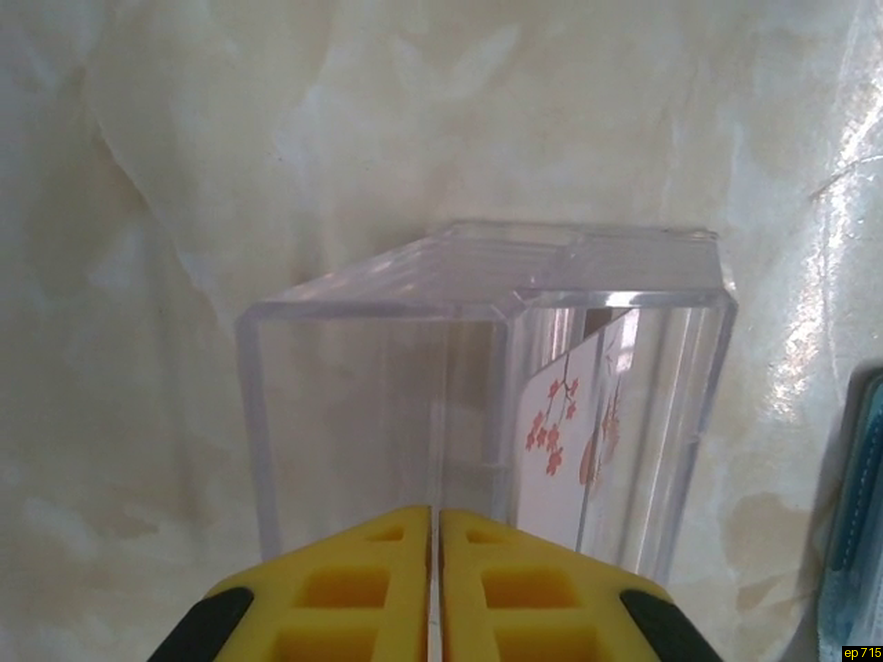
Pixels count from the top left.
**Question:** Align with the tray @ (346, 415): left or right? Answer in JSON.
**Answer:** {"value": "left"}

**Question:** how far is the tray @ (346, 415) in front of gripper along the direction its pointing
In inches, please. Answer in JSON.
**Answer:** {"value_in": 1.9}

